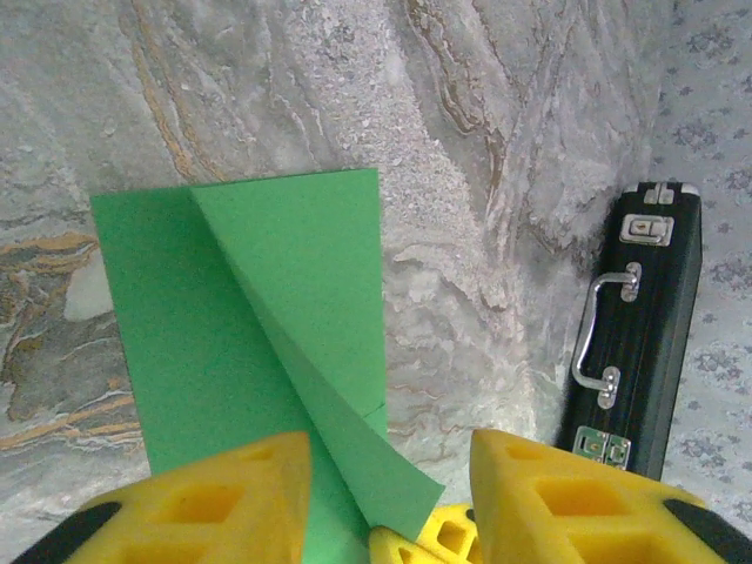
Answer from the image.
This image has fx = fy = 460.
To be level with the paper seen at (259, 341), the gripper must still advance five centimetres.
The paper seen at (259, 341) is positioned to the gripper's left.
